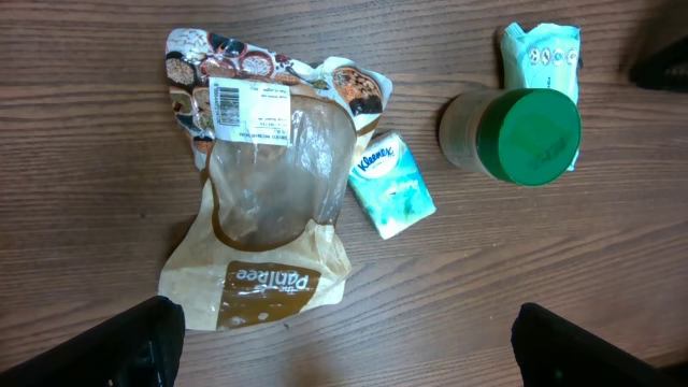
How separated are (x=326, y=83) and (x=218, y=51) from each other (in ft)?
0.23

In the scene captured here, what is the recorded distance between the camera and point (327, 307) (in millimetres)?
323

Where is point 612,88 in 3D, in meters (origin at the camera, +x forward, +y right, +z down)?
(0.335, 0.259, -0.103)

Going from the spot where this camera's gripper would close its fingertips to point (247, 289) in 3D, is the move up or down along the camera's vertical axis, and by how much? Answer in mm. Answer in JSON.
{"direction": "down", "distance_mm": 37}

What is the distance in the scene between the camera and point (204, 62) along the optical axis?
0.20 m

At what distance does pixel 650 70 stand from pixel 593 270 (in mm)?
211

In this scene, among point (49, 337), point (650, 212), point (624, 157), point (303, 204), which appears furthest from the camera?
point (650, 212)

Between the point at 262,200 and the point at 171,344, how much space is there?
16.6cm

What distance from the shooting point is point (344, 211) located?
30.4 centimetres

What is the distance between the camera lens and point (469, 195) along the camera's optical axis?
32.7 cm

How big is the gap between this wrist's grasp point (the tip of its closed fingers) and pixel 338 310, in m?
0.24

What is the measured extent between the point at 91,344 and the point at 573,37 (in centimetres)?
36.3

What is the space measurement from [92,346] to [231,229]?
192 millimetres

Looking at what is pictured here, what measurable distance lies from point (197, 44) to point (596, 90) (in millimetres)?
351

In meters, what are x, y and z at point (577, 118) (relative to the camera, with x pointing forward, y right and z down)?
(0.234, 0.157, -0.051)

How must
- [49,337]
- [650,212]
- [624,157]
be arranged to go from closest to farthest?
[49,337], [624,157], [650,212]

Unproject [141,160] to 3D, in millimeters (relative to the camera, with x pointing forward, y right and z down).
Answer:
(258, -152, -25)

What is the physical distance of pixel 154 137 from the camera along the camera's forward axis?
0.840ft

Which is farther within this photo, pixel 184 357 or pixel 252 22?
pixel 184 357

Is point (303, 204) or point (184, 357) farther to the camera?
point (184, 357)

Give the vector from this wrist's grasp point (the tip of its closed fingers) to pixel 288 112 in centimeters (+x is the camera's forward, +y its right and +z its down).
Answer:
(12.7, -3.6, -8.6)

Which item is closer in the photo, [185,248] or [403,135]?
[185,248]

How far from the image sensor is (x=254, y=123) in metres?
0.22

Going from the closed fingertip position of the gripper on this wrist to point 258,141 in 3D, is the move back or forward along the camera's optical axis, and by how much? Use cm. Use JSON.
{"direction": "forward", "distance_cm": 13.1}

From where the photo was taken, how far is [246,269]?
24.9cm

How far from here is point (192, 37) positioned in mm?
201

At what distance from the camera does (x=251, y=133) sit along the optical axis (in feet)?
0.73
